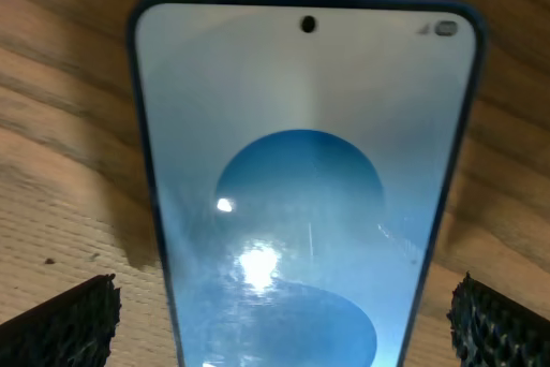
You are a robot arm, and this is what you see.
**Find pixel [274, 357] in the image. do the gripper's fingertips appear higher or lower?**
Higher

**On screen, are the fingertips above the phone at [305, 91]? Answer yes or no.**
No

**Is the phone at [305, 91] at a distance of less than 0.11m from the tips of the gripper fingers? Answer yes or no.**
Yes

